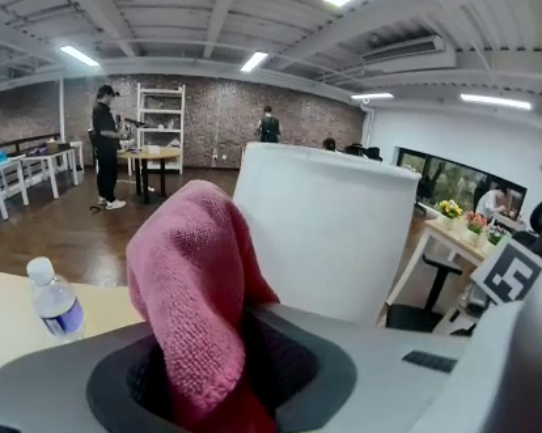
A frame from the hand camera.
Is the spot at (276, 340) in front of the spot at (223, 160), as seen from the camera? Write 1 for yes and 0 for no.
1

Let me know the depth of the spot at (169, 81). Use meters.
It's roughly 3.44m from the lens.

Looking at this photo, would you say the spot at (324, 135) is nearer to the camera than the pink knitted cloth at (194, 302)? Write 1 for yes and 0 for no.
0

